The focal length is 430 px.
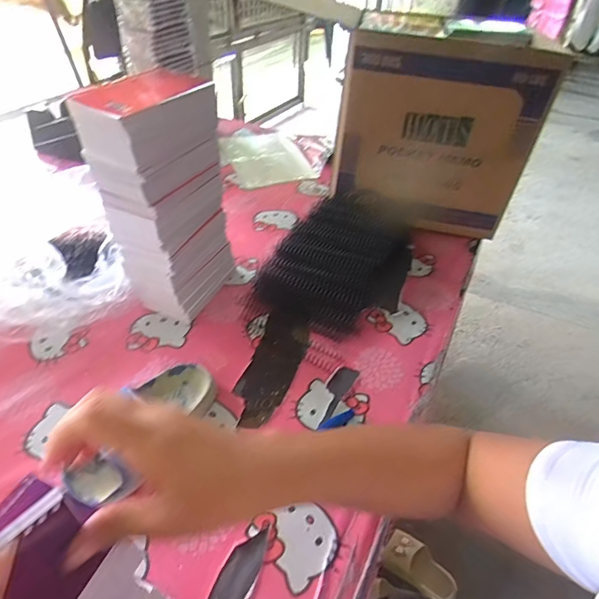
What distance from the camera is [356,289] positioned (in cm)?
61.1

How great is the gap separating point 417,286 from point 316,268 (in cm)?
16.2

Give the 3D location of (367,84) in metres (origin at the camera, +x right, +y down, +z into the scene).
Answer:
(0.101, -0.321, 0.636)

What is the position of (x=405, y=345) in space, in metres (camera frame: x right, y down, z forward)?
(0.144, 0.062, 0.580)

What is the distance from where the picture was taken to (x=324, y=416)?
1.624 ft

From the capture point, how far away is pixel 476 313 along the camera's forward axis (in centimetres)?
185.4

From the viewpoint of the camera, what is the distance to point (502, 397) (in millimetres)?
1652

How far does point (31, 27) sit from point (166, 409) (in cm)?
209.0

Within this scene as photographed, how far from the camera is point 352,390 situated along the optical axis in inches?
20.43

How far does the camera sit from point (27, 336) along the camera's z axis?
0.548 meters

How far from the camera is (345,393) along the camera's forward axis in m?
0.515

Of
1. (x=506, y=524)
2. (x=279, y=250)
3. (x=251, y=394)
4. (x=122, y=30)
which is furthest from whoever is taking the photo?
(x=122, y=30)

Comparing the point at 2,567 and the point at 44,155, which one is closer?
the point at 2,567

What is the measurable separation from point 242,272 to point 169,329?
0.156 metres

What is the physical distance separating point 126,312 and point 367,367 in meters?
0.344

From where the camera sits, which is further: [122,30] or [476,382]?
[476,382]

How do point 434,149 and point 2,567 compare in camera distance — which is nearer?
point 2,567

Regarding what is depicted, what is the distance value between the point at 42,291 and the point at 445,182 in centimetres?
62.6

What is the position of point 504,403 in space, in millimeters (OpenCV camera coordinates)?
(795, 403, 1651)

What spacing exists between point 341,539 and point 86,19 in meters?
2.277

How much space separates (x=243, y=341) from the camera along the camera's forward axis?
0.572 meters

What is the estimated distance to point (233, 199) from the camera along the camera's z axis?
0.837 metres

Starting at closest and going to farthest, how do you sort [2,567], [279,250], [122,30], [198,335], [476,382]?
[2,567] < [198,335] < [279,250] < [122,30] < [476,382]
